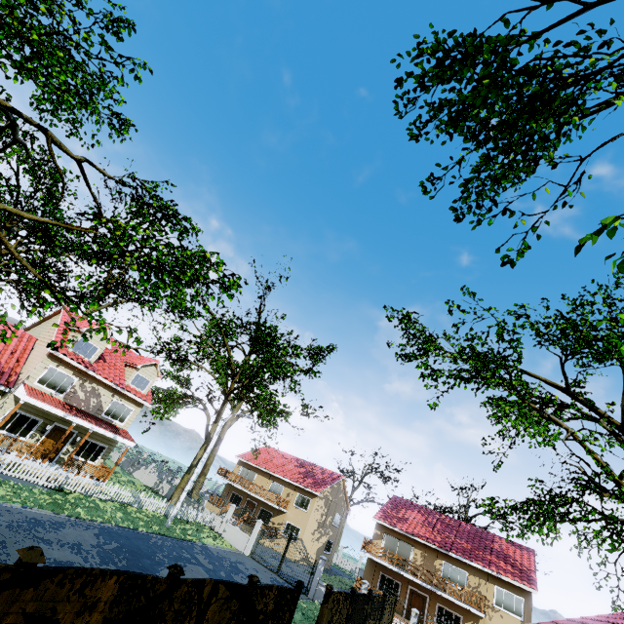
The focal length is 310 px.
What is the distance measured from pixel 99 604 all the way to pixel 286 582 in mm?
23006

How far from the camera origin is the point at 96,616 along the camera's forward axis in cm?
536

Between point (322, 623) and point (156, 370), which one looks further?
point (156, 370)

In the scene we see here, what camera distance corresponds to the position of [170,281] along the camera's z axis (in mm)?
6871

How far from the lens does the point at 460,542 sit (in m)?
29.1

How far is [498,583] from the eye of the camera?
25.6 m

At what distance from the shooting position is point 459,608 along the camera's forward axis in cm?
2559

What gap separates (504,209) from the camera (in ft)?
28.4

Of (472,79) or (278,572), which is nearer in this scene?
(472,79)

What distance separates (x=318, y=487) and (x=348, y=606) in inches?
934

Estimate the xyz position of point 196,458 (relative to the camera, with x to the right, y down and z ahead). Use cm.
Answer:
(-1083, 1375, 2923)

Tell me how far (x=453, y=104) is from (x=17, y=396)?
26.3 metres

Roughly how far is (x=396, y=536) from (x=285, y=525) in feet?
40.8

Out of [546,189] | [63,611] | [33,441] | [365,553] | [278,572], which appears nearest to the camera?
[63,611]

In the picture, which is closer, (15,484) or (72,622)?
(72,622)

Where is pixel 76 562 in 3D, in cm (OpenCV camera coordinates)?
(-871, 925, 1154)

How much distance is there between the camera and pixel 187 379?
121ft

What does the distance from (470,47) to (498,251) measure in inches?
245

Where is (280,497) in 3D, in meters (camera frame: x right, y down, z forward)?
(-3.57, 20.91, 35.12)

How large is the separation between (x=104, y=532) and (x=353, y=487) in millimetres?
57637

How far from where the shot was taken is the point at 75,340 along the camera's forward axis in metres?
21.5

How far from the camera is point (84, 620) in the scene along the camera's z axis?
5207 mm

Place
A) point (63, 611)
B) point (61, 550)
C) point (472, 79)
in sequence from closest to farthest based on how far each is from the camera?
point (472, 79), point (63, 611), point (61, 550)
